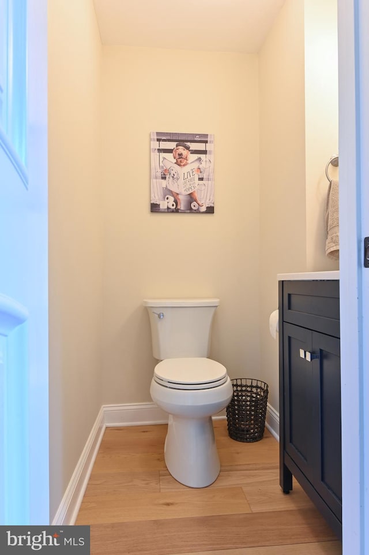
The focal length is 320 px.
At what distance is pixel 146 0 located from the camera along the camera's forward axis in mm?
1741

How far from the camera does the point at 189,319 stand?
6.30ft

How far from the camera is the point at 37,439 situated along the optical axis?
0.48 meters

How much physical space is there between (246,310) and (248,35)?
5.78ft

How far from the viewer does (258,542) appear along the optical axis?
1108mm

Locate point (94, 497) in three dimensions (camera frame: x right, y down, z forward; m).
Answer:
(-0.38, 0.93, 1.35)

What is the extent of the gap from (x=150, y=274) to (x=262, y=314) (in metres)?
0.79

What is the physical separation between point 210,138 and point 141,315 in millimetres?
1267

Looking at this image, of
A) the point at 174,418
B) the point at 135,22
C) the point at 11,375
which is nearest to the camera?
the point at 11,375

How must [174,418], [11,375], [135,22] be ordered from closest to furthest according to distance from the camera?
1. [11,375]
2. [174,418]
3. [135,22]

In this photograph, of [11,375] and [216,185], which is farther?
[216,185]

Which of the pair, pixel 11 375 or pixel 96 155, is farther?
pixel 96 155

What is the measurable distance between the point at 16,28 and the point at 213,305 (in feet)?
5.43

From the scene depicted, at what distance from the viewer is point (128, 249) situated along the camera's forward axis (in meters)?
2.09

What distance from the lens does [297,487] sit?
1.43m

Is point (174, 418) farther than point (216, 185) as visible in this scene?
No

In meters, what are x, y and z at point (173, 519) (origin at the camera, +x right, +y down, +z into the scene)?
(-0.04, 0.93, 1.22)

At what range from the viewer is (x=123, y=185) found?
2.09m

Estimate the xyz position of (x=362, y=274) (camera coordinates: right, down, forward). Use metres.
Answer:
(0.33, -0.01, 0.60)

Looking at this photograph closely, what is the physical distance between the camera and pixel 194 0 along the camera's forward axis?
1738 millimetres

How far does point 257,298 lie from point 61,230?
1.44 metres

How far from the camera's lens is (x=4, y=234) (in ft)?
1.20

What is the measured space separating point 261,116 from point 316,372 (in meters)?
1.76
